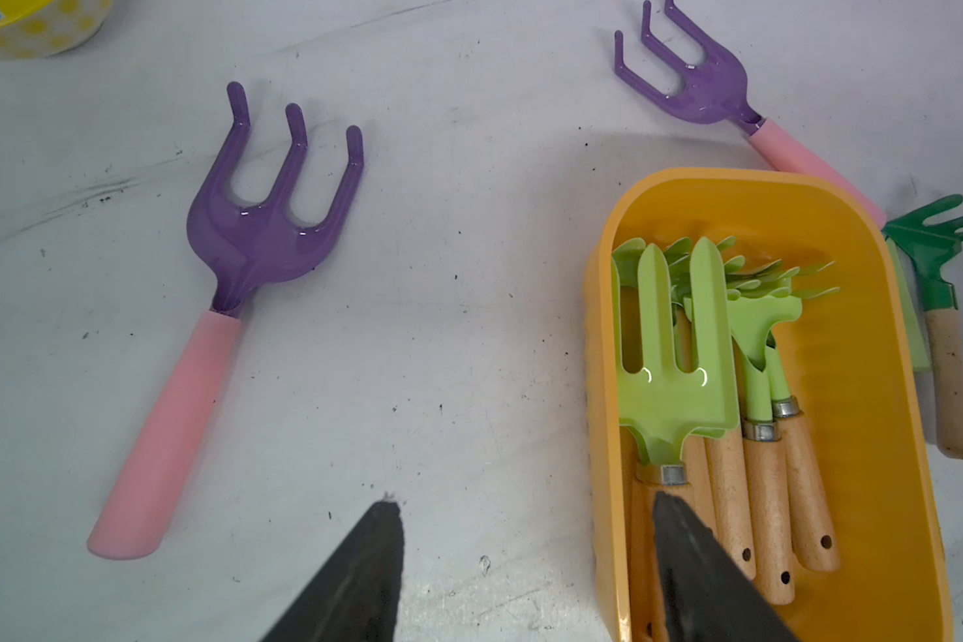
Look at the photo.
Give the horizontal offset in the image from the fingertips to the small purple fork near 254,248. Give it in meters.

Estimate: 0.133 meters left.

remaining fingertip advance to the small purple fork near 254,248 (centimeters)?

14.6 centimeters along the approach axis.

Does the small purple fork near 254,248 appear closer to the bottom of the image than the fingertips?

No.

